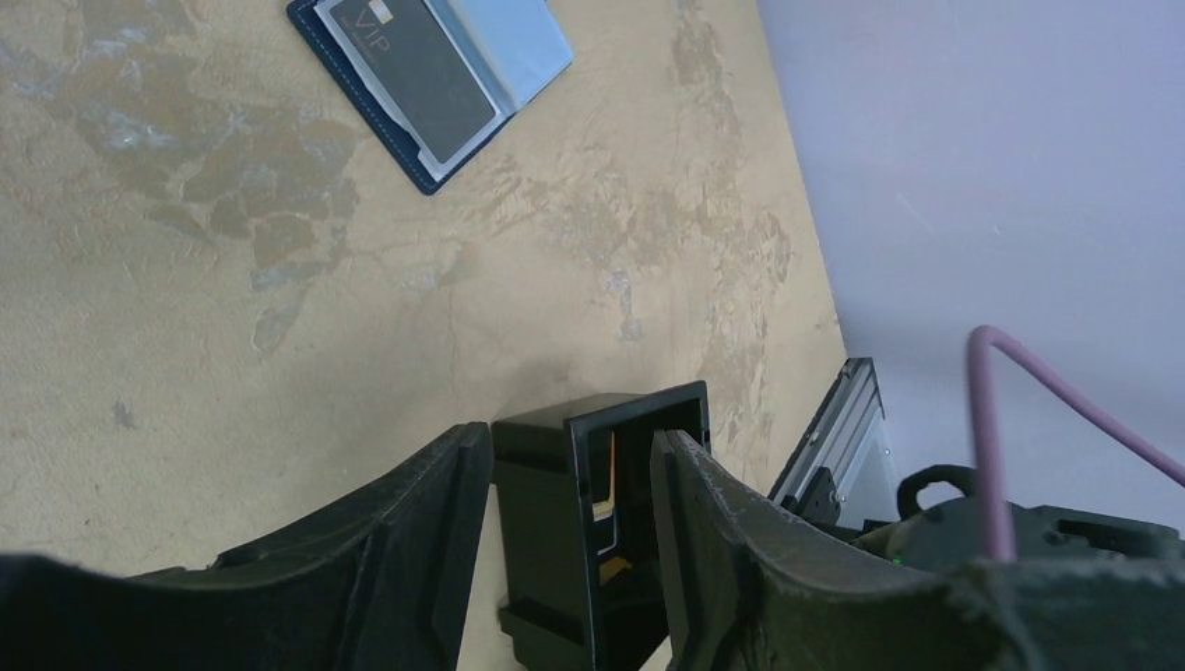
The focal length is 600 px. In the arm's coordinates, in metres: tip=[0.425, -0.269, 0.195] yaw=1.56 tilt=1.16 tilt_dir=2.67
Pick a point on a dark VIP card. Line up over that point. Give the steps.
Dark VIP card: pixel (397, 35)
Going straight down, the gripper lands at: (299, 423)
Gap right in the image ≈ 0.029 m
Gap up in the image ≈ 0.194 m
Image right, in the arm's axes = (cos(yaw), sin(yaw)) = (cos(1.56), sin(1.56)) = (0.011, 1.000)
Image up, in the arm's axes = (-sin(yaw), cos(yaw)) = (-1.000, 0.011)
Move = gap right * image right + gap up * image up = 0.029 * (0.011, 1.000) + 0.194 * (-1.000, 0.011) = (-0.194, 0.031) m
New position = tip + move = (0.425, -0.269) + (-0.194, 0.031) = (0.231, -0.238) m
Length of the move = sqrt((-0.194)^2 + 0.031^2) = 0.196 m
Lined up before moving (within 0.02 m)? 0.196 >= 0.02, so no
